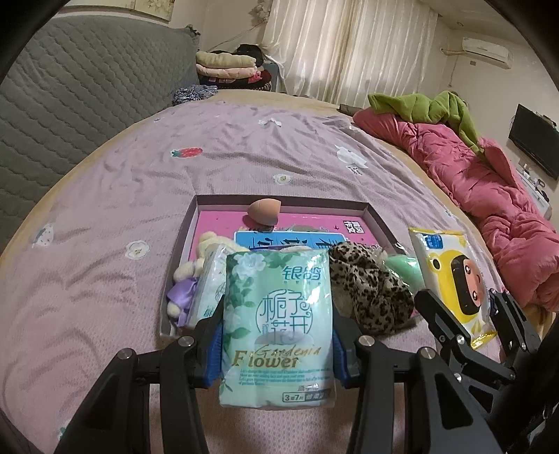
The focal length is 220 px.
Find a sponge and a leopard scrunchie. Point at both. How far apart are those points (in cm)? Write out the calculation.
Sponge: pixel (264, 211), depth ≈ 30.0 cm
Leopard scrunchie: pixel (370, 290), depth ≈ 17.8 cm
Gap across the image ≈ 13.4 cm
Depth gap = 30.0 − 17.8 = 12.2 cm
Distance = √(gap across the image² + depth gap²) = √(13.4² + 12.2²) = 18.1 cm
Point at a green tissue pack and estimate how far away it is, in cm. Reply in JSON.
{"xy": [277, 324], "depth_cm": 8.5}
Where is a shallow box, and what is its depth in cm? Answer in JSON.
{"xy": [188, 223], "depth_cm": 27.5}
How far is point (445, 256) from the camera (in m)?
0.132
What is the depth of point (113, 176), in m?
0.341
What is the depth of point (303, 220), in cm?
34.2
